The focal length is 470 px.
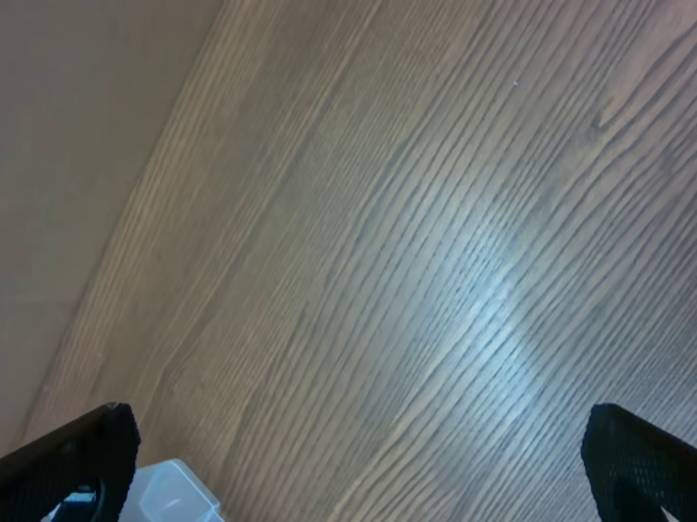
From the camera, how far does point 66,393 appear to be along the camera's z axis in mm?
553

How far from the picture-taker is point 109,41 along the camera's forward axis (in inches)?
16.33

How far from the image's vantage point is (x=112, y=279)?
52.5cm

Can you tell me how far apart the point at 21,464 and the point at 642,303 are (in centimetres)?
33.6

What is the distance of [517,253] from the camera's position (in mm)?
339

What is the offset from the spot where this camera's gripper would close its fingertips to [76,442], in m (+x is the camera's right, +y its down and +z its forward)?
(-0.048, -0.003, -0.014)

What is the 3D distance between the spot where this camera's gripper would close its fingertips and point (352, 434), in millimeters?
315

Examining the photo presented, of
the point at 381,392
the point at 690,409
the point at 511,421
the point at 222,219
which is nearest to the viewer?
the point at 690,409

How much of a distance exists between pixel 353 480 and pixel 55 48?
43.4cm

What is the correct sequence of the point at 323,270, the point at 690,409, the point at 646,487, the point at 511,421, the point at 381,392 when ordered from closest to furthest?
1. the point at 646,487
2. the point at 690,409
3. the point at 511,421
4. the point at 381,392
5. the point at 323,270

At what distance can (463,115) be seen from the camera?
1.179 feet

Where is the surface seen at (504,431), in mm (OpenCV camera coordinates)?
(113, 123, 338)

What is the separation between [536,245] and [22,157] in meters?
0.44

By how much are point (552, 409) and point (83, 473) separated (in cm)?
31.4

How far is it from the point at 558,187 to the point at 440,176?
0.281ft

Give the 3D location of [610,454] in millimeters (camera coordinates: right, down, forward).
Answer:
(47, 35, 84)

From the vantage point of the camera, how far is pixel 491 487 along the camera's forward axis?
1.117 ft

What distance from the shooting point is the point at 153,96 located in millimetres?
473

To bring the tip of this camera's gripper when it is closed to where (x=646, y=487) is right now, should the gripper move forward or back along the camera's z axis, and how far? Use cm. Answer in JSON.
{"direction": "back", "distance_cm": 2.1}

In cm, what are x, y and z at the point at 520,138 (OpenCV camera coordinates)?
(12.6, -8.9, 34.1)

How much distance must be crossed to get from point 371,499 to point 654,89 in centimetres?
36.5

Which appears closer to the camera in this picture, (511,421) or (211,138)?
(511,421)

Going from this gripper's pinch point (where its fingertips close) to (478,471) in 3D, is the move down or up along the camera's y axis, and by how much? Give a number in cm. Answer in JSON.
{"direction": "down", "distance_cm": 12.1}

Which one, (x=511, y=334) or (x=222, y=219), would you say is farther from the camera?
(x=222, y=219)

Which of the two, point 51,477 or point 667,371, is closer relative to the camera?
point 51,477

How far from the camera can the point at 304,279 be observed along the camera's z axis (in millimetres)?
416

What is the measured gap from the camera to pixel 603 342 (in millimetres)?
313
